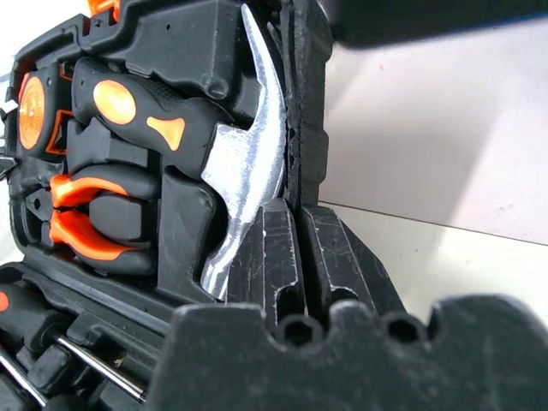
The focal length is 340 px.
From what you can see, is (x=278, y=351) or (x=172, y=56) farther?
(x=172, y=56)

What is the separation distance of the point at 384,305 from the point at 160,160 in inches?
4.45

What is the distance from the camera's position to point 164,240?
5.28 inches

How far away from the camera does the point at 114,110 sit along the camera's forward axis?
14.8 centimetres

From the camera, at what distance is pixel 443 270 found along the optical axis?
0.15 m

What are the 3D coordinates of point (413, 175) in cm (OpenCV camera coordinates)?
(7.5, -1.4, 17.6)

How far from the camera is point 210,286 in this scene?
11.9 centimetres

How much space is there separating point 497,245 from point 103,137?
178mm

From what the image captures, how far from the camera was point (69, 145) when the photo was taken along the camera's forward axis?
182mm

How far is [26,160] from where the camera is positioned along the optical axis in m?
0.22

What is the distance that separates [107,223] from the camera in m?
0.16

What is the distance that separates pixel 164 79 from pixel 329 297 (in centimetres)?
11.3

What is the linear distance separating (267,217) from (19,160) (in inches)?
8.82

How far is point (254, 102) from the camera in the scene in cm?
11.6

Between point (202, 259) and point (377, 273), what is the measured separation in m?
0.07

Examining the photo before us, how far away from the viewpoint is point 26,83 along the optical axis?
0.21 meters

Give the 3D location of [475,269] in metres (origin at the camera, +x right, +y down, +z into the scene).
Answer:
(0.086, 0.028, 0.139)

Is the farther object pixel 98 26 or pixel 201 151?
pixel 98 26

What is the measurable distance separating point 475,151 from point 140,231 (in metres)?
0.17

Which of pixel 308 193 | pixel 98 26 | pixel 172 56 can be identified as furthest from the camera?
pixel 98 26

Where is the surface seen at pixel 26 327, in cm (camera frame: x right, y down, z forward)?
(-12.4, 6.5, 17.1)

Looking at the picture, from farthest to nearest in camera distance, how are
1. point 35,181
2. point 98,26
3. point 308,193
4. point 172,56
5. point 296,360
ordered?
point 35,181, point 98,26, point 172,56, point 308,193, point 296,360

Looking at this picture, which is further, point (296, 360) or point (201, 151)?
point (201, 151)
